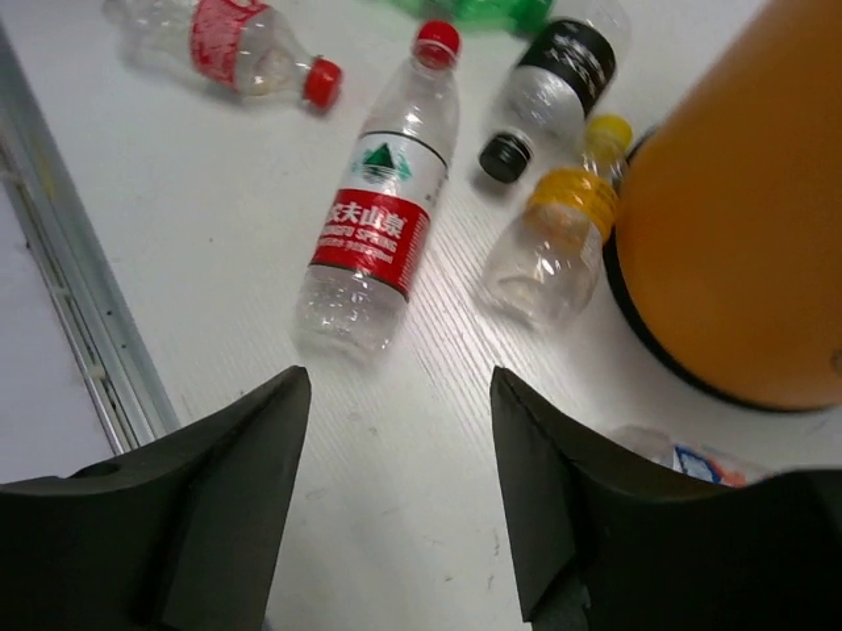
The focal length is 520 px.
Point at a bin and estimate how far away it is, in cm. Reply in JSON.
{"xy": [737, 224], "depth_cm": 23.2}
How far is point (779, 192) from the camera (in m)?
0.204
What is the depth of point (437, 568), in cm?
31.2
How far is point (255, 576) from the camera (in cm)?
10.3
